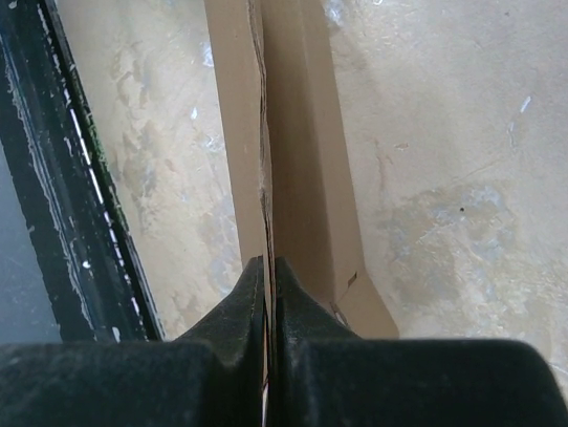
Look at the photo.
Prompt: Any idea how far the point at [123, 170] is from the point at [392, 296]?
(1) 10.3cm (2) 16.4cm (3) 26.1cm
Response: (3) 26.1cm

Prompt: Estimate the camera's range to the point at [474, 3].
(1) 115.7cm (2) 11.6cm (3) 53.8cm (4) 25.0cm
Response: (4) 25.0cm

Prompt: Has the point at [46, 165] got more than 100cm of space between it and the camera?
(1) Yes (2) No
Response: (2) No

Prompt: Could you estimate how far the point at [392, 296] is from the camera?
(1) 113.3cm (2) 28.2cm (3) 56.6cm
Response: (2) 28.2cm

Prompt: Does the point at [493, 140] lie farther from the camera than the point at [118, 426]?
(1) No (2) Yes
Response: (2) Yes

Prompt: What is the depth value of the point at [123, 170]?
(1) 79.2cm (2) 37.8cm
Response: (2) 37.8cm

